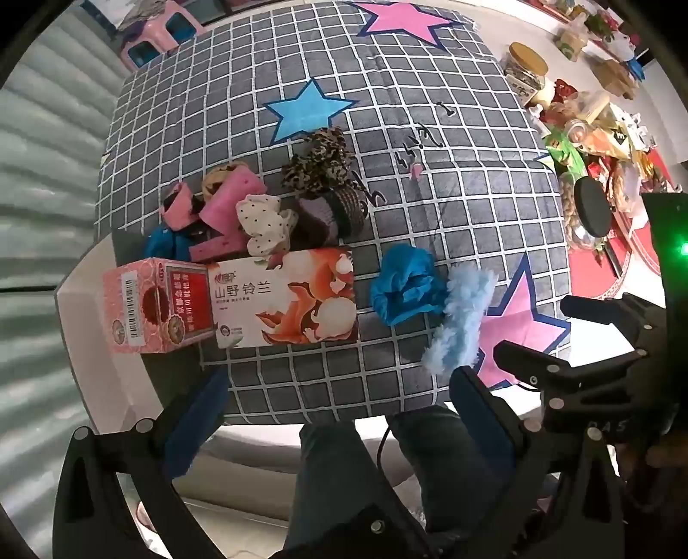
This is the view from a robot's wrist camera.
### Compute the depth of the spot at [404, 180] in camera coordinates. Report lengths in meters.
0.304

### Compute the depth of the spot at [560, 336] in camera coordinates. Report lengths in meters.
0.290

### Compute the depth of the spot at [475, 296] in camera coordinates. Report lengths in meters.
0.257

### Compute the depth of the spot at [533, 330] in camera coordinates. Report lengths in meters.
0.295

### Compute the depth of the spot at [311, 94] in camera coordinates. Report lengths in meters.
0.306

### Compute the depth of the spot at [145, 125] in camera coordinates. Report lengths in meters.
0.315

